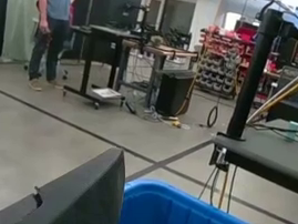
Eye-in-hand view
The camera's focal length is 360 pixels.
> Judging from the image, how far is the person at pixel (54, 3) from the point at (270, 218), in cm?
It's about 348.0 cm.
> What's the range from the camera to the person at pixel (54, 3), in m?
Estimated at 4.481 m.
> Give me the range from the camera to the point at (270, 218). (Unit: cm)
The camera is 263.5 cm from the point at (270, 218).
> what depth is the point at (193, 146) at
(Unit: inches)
Roughly 152.3 in.
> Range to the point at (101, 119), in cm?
Somewhere near 412.5 cm.
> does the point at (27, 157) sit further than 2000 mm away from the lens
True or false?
true
